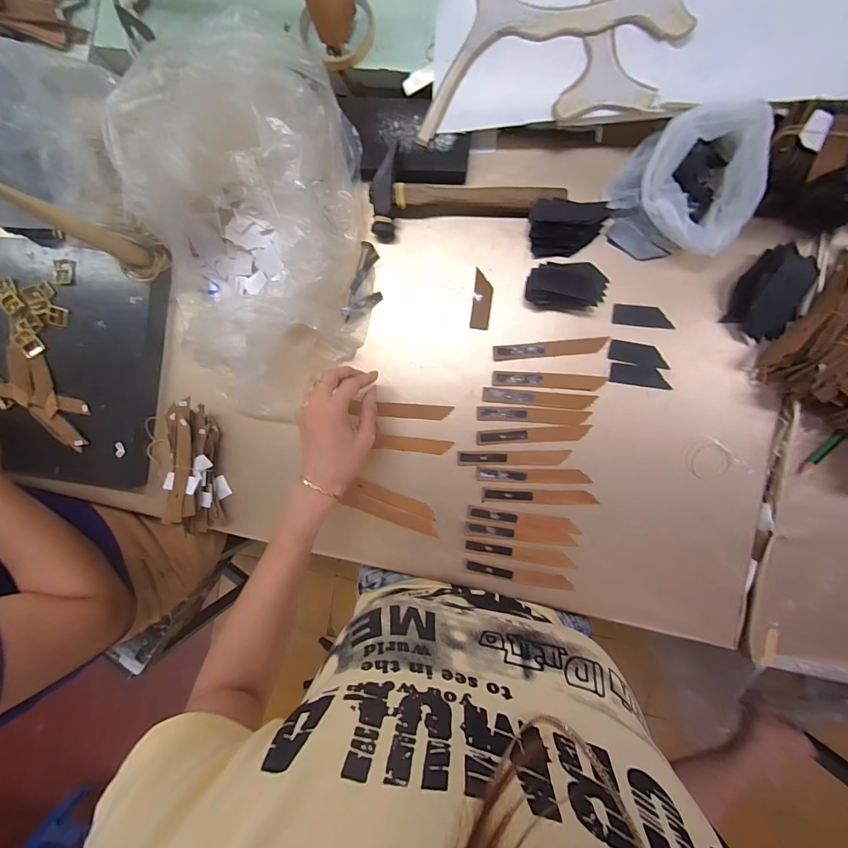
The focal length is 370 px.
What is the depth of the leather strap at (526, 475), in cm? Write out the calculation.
Opposite edges: (476, 475), (589, 477)
Real size ~ 13.0 cm
Size in the image = sqrt((589 - 476)**2 + (477 - 475)**2) = 113 px
Distance from the camera = focal length * real size / size in the image = 370 * 13.0 / 113 = 42.6 cm
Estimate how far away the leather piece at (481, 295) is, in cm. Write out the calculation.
Opposite edges: (478, 267), (471, 329)
Real size ~ 7.2 cm
Size in the image = sqrt((478 - 471)**2 + (329 - 267)**2) = 62 px
Distance from the camera = focal length * real size / size in the image = 370 * 7.2 / 62 = 43.0 cm
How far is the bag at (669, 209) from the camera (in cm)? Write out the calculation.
Opposite edges: (606, 188), (766, 188)
Real size ~ 16.0 cm
Size in the image = 766 - 606 = 160 px
Distance from the camera = focal length * real size / size in the image = 370 * 16.0 / 160 = 37.0 cm
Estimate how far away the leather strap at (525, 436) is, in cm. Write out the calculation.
Opposite edges: (476, 438), (587, 433)
Real size ~ 12.9 cm
Size in the image = sqrt((587 - 476)**2 + (438 - 433)**2) = 111 px
Distance from the camera = focal length * real size / size in the image = 370 * 12.9 / 111 = 43.0 cm
